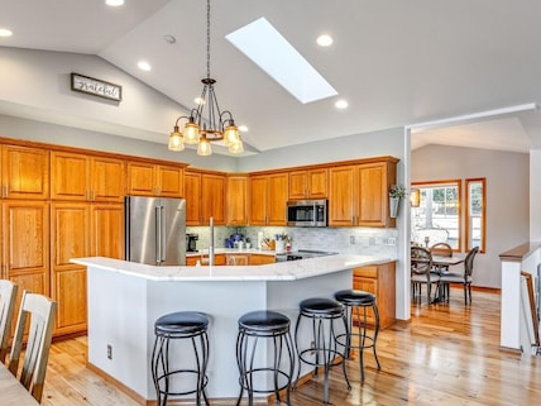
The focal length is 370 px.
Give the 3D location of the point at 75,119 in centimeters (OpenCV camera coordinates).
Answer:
(-243, -102, 459)

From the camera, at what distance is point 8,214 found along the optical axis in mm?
3864

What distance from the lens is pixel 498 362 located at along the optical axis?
147 inches

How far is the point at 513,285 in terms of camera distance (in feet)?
13.5

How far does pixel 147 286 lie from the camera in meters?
2.77

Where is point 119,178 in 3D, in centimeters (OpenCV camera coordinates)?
(-198, -30, 482)

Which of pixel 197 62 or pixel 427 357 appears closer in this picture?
pixel 427 357

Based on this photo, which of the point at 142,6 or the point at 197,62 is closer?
the point at 142,6

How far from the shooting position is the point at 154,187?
521cm

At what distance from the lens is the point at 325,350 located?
9.76 feet

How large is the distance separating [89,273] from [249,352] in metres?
1.75

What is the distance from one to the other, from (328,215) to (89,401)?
3837mm

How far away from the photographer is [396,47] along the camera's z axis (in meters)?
3.86

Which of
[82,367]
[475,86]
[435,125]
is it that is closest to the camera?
[82,367]

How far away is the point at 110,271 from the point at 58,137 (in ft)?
8.45

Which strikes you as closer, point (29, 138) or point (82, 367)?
point (82, 367)

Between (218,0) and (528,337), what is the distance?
5359mm

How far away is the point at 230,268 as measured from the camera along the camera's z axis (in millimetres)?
2980

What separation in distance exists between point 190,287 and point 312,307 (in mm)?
991

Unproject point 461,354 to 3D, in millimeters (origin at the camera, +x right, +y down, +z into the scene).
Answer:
(2026, 1619, 3946)

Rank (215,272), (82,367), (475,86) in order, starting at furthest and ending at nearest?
1. (475,86)
2. (82,367)
3. (215,272)

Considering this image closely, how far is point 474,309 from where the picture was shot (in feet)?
19.8

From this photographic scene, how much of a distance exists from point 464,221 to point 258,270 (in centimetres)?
669
